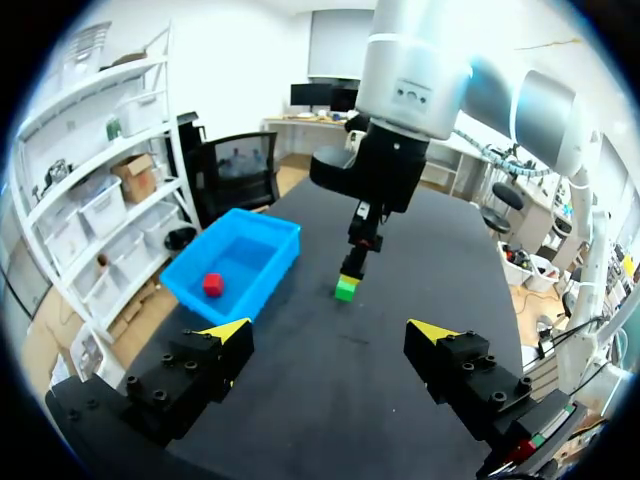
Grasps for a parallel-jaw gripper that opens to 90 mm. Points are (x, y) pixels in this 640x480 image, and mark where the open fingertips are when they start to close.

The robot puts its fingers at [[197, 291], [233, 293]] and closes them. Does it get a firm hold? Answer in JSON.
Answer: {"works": true}

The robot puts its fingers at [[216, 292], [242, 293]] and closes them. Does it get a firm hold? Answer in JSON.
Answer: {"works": false, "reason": "finger_hits_object"}

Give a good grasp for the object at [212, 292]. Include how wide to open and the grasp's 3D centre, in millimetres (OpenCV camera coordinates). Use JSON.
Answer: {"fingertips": [[205, 304], [225, 275]], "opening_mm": 72, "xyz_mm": [-204, 80, 336]}

